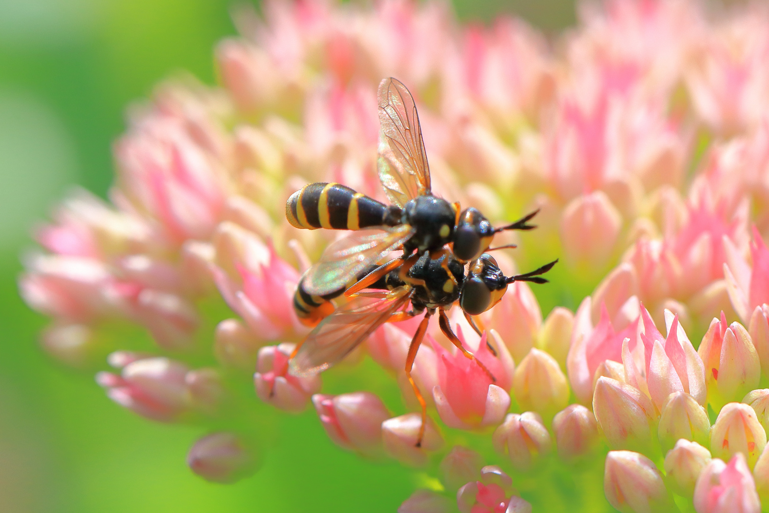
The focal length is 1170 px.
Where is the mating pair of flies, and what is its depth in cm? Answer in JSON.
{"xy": [394, 232], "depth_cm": 6.3}
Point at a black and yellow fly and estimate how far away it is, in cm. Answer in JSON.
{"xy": [393, 307], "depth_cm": 6.2}
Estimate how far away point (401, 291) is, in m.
0.063
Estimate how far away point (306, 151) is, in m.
0.080
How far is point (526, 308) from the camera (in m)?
0.066
